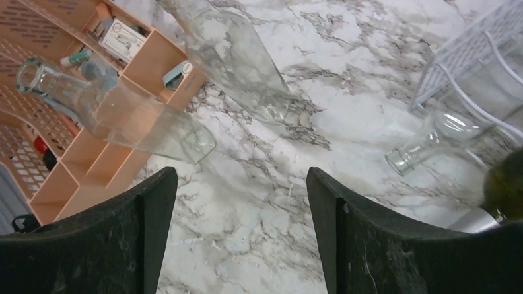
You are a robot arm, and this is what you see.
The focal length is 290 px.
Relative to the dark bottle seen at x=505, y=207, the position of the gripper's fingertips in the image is higher.
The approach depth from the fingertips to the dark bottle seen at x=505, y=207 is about 1.4 in.
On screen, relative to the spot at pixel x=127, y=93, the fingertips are lower.
